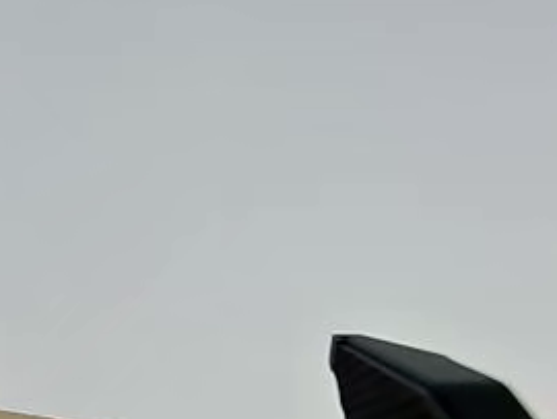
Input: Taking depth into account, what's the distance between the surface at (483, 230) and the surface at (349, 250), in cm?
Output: 14.6 cm
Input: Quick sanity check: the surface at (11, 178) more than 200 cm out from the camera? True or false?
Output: false
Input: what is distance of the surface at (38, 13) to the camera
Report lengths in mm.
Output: 721 mm
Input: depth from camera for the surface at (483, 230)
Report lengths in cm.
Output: 76.1 cm
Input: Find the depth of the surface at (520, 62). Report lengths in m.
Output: 0.761 m
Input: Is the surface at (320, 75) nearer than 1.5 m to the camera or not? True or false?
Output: true
